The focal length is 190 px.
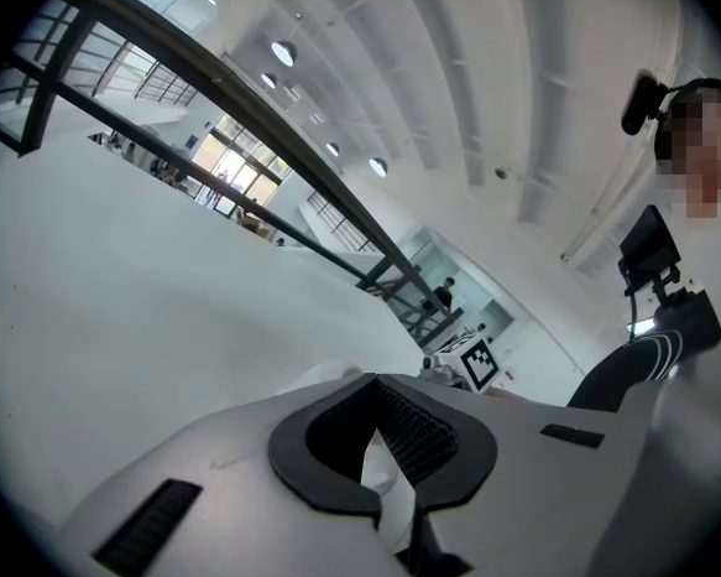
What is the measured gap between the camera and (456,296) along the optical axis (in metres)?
5.99

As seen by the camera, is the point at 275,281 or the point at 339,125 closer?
the point at 275,281

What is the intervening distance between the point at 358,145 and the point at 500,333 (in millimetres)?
9158

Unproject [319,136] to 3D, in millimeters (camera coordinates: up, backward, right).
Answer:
(6017, -6125, -1695)

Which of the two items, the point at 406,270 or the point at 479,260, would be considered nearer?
the point at 406,270

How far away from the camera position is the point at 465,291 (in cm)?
587.9

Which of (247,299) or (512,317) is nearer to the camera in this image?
(247,299)

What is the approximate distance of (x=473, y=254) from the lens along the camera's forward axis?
4254 millimetres

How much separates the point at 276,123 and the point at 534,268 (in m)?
5.25

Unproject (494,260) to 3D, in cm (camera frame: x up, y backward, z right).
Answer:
(67.7, -394.5, 328.4)

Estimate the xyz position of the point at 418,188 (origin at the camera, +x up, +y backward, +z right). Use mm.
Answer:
(3289, -5515, 1892)

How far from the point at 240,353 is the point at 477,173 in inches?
229.90

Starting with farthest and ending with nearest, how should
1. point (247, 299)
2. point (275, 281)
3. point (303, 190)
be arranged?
point (303, 190) > point (275, 281) > point (247, 299)

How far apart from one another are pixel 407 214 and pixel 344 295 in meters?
5.82

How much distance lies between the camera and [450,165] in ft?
14.48

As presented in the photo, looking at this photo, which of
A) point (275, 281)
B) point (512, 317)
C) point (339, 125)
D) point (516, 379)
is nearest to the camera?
point (275, 281)

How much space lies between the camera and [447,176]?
16.333 ft

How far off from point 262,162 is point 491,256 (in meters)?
9.06

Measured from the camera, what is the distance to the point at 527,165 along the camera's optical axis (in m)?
2.24

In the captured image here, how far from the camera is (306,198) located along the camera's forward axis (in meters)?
7.81

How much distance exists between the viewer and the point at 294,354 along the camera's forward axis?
0.31 meters

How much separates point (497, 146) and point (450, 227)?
7.840 feet

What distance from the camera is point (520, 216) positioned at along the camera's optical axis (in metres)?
3.53
